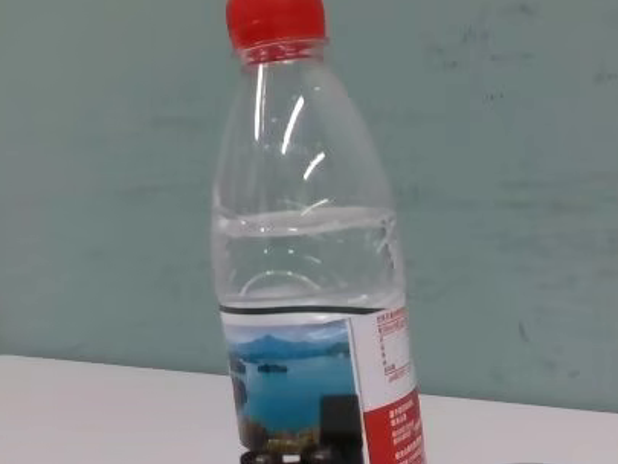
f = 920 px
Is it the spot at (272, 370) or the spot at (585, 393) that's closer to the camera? the spot at (272, 370)
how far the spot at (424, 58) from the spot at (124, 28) 29.0 centimetres
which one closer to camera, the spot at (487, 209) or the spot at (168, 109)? the spot at (487, 209)
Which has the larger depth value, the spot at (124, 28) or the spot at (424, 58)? the spot at (124, 28)
